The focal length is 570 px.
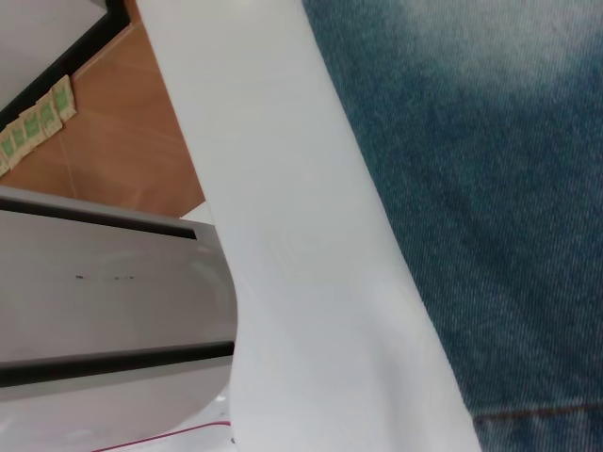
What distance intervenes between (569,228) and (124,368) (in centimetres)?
41.4

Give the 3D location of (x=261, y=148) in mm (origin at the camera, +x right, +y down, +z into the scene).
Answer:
(-21, -35, 255)

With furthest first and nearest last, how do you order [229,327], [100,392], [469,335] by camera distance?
1. [229,327]
2. [100,392]
3. [469,335]

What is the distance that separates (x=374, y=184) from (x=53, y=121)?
149.6cm

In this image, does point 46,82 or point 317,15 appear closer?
point 317,15

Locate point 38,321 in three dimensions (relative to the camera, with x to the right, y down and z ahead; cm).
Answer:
(-21.2, 7.4, 45.2)

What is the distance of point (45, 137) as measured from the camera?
1532mm

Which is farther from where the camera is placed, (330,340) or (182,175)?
(182,175)

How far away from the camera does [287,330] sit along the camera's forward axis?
23.8cm

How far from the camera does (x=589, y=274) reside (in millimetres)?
187

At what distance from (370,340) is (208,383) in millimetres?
474

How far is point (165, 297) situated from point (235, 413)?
36.9 cm

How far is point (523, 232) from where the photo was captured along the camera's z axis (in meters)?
0.198

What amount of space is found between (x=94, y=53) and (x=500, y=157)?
1.462m

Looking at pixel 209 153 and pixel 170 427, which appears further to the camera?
pixel 170 427

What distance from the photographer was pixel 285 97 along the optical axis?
0.252 meters

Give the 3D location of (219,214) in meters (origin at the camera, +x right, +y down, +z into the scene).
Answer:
(-0.041, -0.006, 0.262)

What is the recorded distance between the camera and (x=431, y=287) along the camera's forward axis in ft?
0.687

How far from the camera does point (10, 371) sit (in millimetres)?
413

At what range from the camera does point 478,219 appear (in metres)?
0.205

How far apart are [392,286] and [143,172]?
1.223 meters

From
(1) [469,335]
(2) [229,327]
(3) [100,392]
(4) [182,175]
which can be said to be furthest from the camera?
(4) [182,175]

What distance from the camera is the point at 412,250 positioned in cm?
21.5
